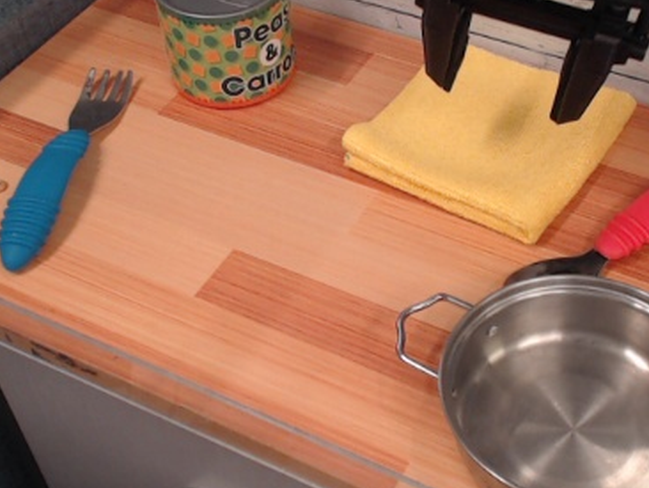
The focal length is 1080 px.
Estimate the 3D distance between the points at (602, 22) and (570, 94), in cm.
3.5
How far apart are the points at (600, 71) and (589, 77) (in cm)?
0.5
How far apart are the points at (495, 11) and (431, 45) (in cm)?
3.0
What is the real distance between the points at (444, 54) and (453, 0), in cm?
2.8
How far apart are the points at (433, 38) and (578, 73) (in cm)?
6.2
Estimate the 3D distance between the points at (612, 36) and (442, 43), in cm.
7.0
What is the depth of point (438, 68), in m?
0.459
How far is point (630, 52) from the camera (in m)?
0.434
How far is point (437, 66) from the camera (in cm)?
45.9
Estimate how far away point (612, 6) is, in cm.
42.9
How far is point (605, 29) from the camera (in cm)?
42.5
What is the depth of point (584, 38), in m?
0.425
